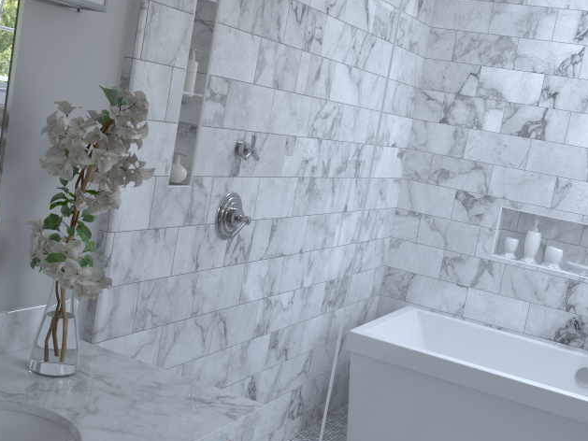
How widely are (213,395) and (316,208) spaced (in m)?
3.64

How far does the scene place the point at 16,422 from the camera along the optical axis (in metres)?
1.79

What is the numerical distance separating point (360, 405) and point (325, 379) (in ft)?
1.53

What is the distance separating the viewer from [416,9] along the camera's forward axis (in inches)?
263

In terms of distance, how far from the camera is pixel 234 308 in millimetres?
5056

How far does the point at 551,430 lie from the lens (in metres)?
4.64

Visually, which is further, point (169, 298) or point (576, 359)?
point (576, 359)

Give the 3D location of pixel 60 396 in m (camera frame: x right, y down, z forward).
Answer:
(-0.53, 0.40, 1.87)

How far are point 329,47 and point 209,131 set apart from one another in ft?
3.99

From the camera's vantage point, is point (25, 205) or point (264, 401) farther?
point (264, 401)

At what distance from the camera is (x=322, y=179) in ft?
18.7

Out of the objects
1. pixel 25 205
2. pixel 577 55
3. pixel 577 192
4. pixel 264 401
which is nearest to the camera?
pixel 25 205

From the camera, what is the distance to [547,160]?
6.06m

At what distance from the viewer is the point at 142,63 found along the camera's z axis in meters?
2.28

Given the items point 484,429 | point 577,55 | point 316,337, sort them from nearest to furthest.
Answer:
1. point 484,429
2. point 316,337
3. point 577,55

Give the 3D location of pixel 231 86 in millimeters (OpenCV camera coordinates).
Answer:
(-421, -902, 5568)

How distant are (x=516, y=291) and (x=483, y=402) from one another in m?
1.16

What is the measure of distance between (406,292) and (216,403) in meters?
4.15

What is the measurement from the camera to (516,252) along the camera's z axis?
5.94 m

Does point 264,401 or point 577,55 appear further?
point 577,55

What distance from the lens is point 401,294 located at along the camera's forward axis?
6.03 meters

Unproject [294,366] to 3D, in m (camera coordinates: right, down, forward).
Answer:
(0.00, 0.93, 5.29)

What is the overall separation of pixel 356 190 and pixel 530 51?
6.03 feet
